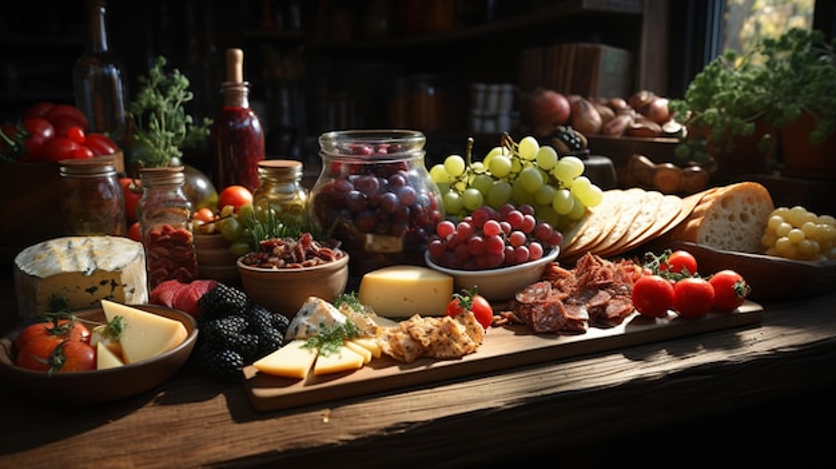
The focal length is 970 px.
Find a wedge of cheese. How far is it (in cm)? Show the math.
Location: (79, 273)
Endpoints: (15, 279), (144, 267)
Size in pixels = √((144 − 15)² + (279 − 267)²) = 130 px
True size ≈ 11.2 cm
Depth = focal length × true size ÷ size in pixels = 970 × 11.2 ÷ 130 = 83.6 cm
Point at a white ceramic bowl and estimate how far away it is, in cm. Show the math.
Location: (497, 277)
Endpoints: (429, 266), (556, 258)
Size in pixels = √((556 − 429)² + (266 − 258)²) = 127 px
True size ≈ 12.3 cm
Depth = focal length × true size ÷ size in pixels = 970 × 12.3 ÷ 127 = 93.9 cm
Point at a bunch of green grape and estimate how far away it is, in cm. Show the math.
Location: (517, 182)
Endpoints: (430, 174), (600, 189)
Size in pixels = √((600 − 430)² + (189 − 174)²) = 171 px
True size ≈ 18.5 cm
Depth = focal length × true size ÷ size in pixels = 970 × 18.5 ÷ 171 = 104.9 cm
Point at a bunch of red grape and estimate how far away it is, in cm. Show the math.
Location: (493, 238)
Endpoints: (428, 246), (558, 231)
Size in pixels = √((558 − 428)² + (246 − 231)²) = 131 px
True size ≈ 12.8 cm
Depth = focal length × true size ÷ size in pixels = 970 × 12.8 ÷ 131 = 94.8 cm
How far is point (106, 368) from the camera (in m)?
0.739
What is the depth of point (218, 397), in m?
0.767
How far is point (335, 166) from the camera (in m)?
0.970
